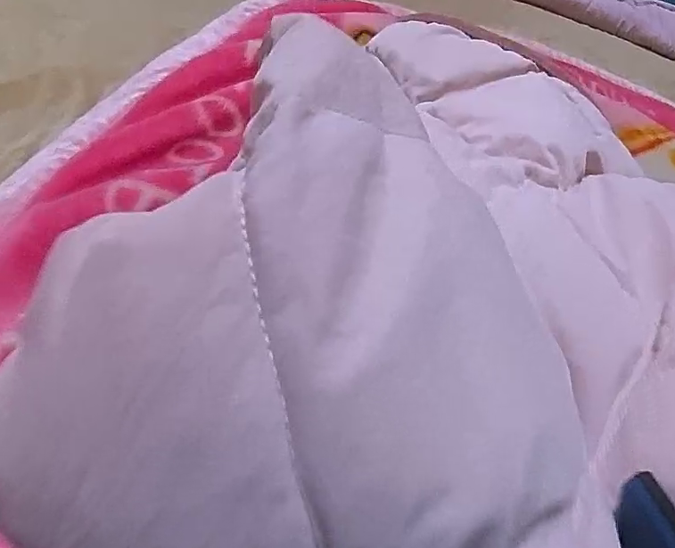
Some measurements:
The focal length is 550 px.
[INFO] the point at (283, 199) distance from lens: 4.0 inches
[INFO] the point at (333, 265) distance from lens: 3.7 inches
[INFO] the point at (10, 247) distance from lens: 9.5 inches
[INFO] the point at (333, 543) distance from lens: 2.8 inches
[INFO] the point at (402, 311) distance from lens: 3.6 inches
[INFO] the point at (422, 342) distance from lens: 3.5 inches
